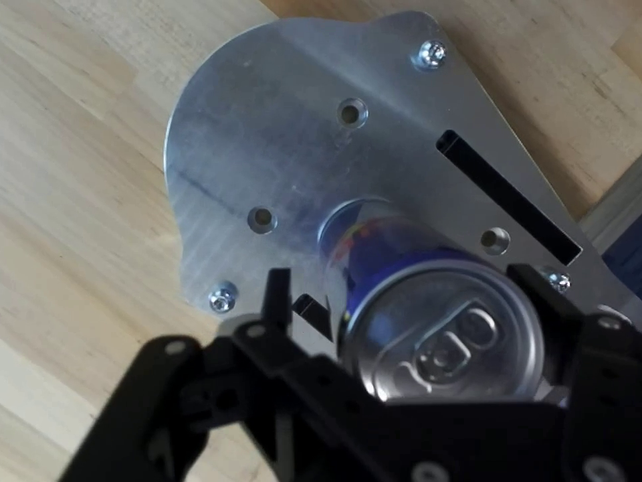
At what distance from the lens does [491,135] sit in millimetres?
257

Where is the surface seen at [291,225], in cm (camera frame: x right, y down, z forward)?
(-1.5, -0.8, 25.8)

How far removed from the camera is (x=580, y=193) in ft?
0.935

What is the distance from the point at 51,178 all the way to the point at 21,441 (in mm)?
158

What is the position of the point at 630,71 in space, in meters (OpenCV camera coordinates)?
(0.168, -0.092, 0.272)

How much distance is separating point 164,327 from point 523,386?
0.671 feet

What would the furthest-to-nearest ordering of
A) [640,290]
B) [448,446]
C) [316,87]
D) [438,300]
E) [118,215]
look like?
[640,290]
[118,215]
[316,87]
[438,300]
[448,446]

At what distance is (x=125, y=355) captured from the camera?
28.1cm

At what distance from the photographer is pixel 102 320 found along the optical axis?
0.909ft

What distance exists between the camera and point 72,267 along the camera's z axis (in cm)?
27.1

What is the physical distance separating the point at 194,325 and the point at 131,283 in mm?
43

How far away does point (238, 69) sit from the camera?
239 mm

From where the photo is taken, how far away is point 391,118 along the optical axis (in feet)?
0.823

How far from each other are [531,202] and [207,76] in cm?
18.0

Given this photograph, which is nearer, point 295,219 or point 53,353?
point 295,219

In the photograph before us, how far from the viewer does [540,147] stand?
278mm

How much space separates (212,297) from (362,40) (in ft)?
0.496

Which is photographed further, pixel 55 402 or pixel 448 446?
pixel 55 402

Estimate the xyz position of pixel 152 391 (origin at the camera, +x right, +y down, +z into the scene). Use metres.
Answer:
(-0.034, 0.030, 0.098)

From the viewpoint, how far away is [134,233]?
0.270m

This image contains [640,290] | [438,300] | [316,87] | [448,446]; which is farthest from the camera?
[640,290]

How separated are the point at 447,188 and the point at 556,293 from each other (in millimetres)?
126

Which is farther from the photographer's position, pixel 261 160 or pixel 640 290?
pixel 640 290
